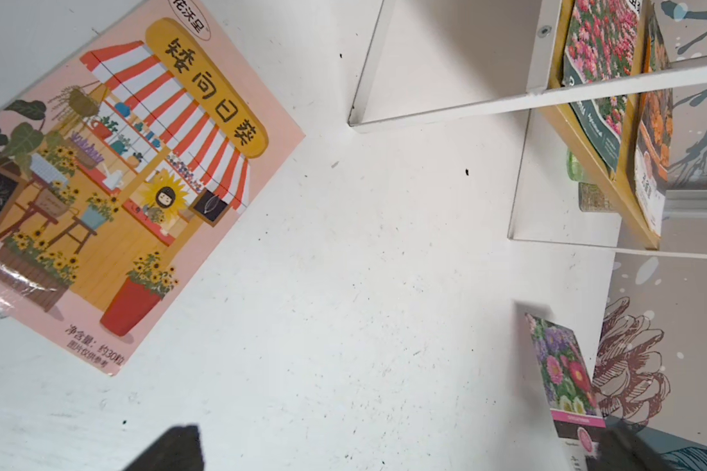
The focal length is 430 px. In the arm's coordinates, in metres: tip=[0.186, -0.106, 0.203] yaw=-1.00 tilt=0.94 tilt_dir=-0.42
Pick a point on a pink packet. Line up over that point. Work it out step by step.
Pink packet: pixel (84, 181)
Going straight down, the gripper lands at: (115, 300)
Gap right in the picture ~ -0.013 m
Gap up in the picture ~ 0.058 m
Picture right, in the arm's axes = (cos(yaw), sin(yaw)) = (cos(-1.00), sin(-1.00)) = (0.540, -0.841)
Picture up, in the arm's axes = (-sin(yaw), cos(yaw)) = (0.841, 0.540)
Move = gap right * picture right + gap up * picture up = -0.013 * (0.540, -0.841) + 0.058 * (0.841, 0.540) = (0.042, 0.042) m
Target = tip + move = (0.186, -0.106) + (0.042, 0.042) = (0.228, -0.064) m
Length of the move = sqrt(0.042**2 + 0.042**2) = 0.059 m
Already lined up (within 0.02 m)? 0.059 >= 0.02, so no
